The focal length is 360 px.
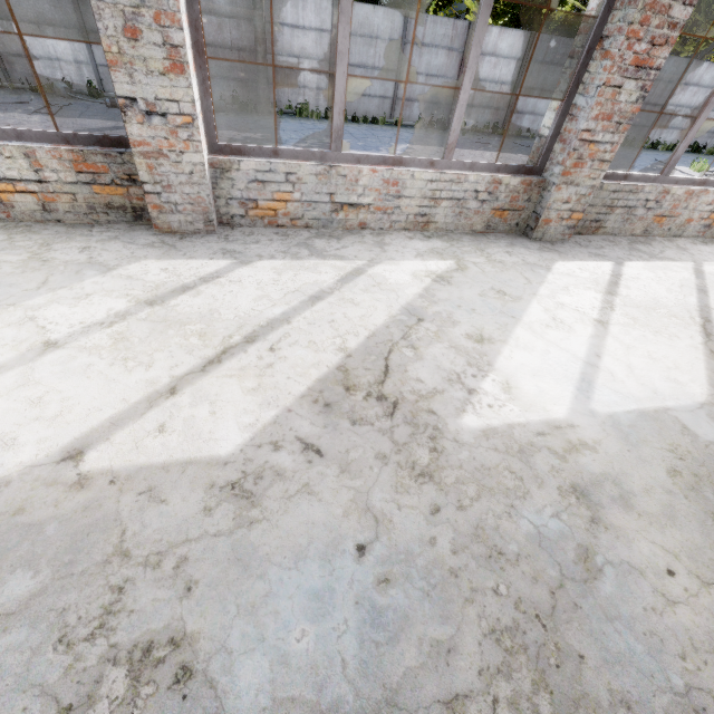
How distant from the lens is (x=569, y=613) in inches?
62.1

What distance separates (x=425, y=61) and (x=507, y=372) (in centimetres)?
1815

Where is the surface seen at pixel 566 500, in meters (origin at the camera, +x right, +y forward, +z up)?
(1.16, 1.98, -0.80)

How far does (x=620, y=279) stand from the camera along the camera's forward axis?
414 centimetres

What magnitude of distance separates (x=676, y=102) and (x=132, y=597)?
2838cm

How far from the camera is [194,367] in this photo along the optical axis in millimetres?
2398

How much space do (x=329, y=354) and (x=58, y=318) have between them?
1990mm

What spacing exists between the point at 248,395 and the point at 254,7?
53.4 feet

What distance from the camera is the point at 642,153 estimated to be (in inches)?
708

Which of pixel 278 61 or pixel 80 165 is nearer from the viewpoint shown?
pixel 80 165

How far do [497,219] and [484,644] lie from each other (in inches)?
178

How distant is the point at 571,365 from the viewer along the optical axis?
113 inches

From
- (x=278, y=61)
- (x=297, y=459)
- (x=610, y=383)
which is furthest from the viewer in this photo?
(x=278, y=61)

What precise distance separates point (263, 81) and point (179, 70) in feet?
45.5

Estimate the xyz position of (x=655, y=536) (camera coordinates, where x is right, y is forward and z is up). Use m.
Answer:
(1.58, 1.89, -0.95)

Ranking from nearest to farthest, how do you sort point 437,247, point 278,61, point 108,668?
point 108,668 → point 437,247 → point 278,61

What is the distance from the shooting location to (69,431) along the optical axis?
1954 millimetres

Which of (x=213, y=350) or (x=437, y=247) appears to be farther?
(x=437, y=247)

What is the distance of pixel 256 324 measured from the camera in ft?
9.21

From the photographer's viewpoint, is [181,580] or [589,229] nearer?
[181,580]

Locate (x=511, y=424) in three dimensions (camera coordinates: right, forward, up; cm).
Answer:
(101, 234, -44)

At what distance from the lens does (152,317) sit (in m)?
2.73

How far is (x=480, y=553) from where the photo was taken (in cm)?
172
